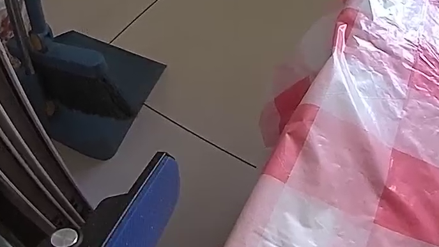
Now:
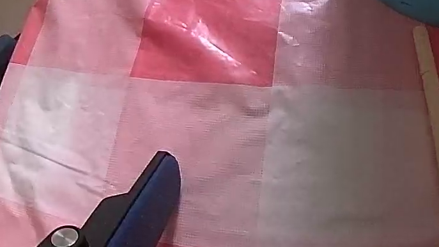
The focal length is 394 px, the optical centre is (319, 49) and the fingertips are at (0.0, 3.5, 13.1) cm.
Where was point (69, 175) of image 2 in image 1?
out of view
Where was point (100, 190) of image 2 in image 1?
out of view
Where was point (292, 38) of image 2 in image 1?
out of view
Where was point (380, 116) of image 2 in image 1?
out of view
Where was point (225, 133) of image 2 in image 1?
out of view
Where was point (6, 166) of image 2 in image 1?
out of view
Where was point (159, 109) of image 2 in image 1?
out of view
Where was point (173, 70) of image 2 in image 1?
[400, 227]
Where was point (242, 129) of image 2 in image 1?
out of view
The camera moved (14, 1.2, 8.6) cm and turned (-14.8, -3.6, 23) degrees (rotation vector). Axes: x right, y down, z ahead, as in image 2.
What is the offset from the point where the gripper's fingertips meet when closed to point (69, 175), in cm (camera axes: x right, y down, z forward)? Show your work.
Match in image 1: out of view, so can't triangulate
Depth ≈ 11.4 cm
Right of the camera ≈ -8.9 cm
Down from the camera ≈ 4.5 cm
From the fingertips = (right, down, depth) − fingertips = (-8.9, 4.5, 11.4) − (0.0, 3.5, 13.1) = (-8.9, 1.0, -1.7) cm
Between the fingers? no
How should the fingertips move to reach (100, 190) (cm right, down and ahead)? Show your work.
Match in image 1: out of view, so can't triangulate
Depth ≈ 11.2 cm
Right of the camera ≈ -7.4 cm
Down from the camera ≈ 4.7 cm
From the fingertips = (right, down, depth) − fingertips = (-7.4, 4.7, 11.2) − (0.0, 3.5, 13.1) = (-7.4, 1.2, -1.9) cm
Between the fingers? no
